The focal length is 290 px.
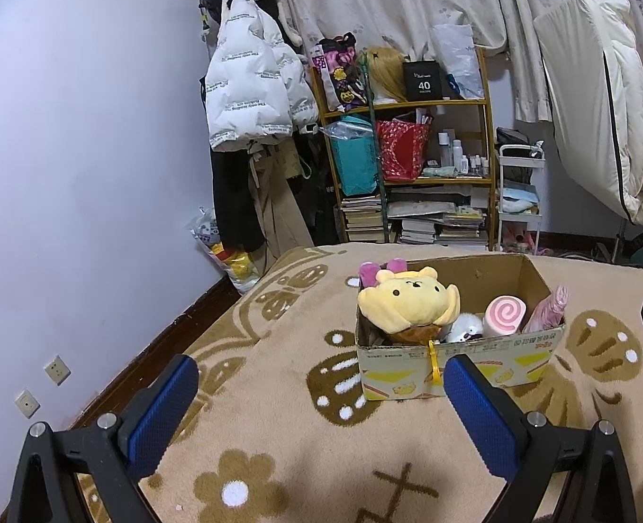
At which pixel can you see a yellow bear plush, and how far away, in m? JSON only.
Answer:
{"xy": [404, 302], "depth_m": 0.268}

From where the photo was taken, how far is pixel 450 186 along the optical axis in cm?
112.9

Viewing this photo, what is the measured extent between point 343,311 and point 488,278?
243 mm

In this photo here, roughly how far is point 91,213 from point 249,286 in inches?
31.78

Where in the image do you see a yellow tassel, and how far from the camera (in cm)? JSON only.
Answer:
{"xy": [434, 364], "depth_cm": 25.9}

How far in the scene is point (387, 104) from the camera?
102.0 centimetres

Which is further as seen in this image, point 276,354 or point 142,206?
point 142,206

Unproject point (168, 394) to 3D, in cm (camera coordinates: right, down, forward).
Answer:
(-4.9, 4.2, 7.7)

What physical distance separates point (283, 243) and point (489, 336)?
1109mm

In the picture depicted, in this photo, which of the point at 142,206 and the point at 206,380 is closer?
the point at 206,380

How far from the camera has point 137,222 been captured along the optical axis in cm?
100.8

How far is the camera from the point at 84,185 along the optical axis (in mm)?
785

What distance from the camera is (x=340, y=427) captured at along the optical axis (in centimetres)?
31.1

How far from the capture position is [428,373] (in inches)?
11.37

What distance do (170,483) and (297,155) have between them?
124.1cm

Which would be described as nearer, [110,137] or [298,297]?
[298,297]

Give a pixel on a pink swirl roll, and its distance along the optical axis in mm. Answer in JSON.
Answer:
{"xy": [503, 319], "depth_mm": 323}

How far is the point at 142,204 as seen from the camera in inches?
40.20

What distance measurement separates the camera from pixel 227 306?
147.0cm

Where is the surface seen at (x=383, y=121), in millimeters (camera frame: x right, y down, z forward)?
(244, -558, 1054)

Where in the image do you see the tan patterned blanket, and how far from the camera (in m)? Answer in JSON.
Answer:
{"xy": [278, 461], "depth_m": 0.278}
